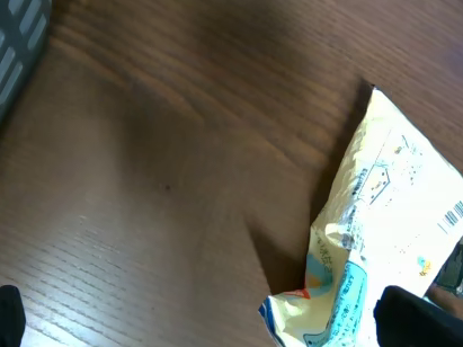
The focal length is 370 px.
**Question:** Is the small barcode seen at column 457, row 212 to the right of the robot's fingers? Write 1 for yes and 0 for no.
**Answer:** 1

**Question:** Is the gripper horizontally offset to the right of the yellow-white pouch seen at column 402, row 207? Write 1 for yes and 0 for no.
**Answer:** 0

**Question:** Say the robot moves its gripper 8 centimeters forward in the direction it's pointing. Would the fingertips end up short of where they'd be level with the yellow-white pouch seen at column 402, row 207? Write 1 for yes and 0 for no.
**Answer:** 1

